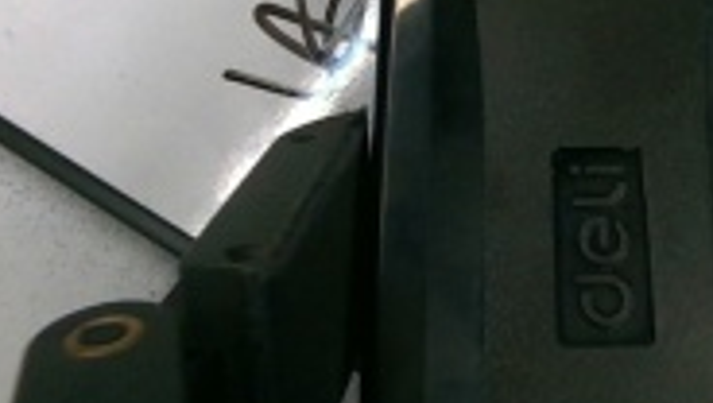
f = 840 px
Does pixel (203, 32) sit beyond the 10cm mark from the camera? Yes.
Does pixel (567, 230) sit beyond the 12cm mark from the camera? No.
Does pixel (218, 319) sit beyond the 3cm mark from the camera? Yes.
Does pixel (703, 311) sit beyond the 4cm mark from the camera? Yes.
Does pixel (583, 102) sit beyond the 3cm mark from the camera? Yes.
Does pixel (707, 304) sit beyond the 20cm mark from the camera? No.
